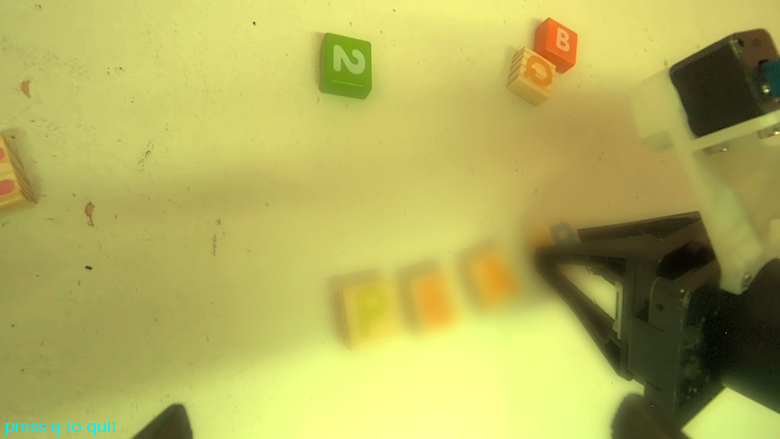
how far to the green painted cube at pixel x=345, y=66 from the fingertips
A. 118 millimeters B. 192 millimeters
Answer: B
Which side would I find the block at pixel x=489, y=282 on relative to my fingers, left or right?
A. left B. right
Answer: B
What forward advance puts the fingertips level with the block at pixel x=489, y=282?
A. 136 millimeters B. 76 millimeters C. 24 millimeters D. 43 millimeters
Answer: A
